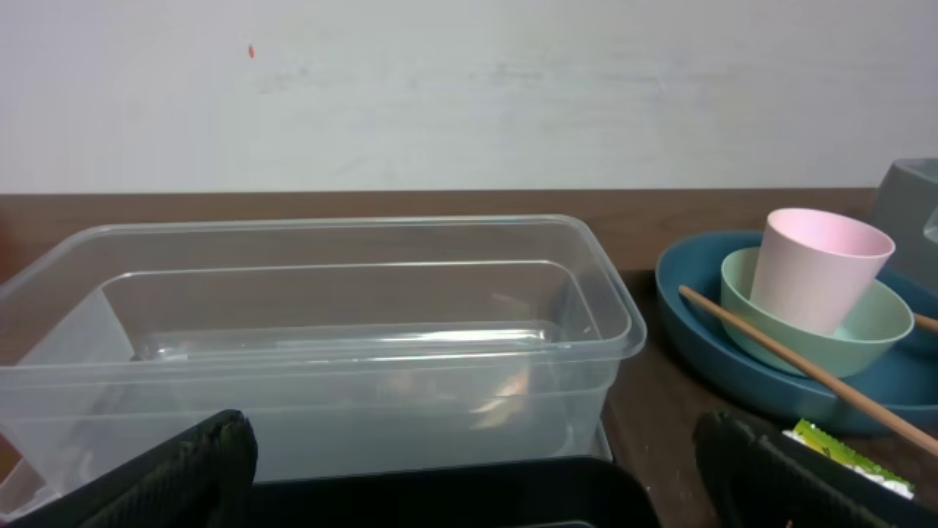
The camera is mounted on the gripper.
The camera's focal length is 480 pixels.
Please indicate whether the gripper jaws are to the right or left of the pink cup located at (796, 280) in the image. left
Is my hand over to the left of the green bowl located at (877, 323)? Yes.
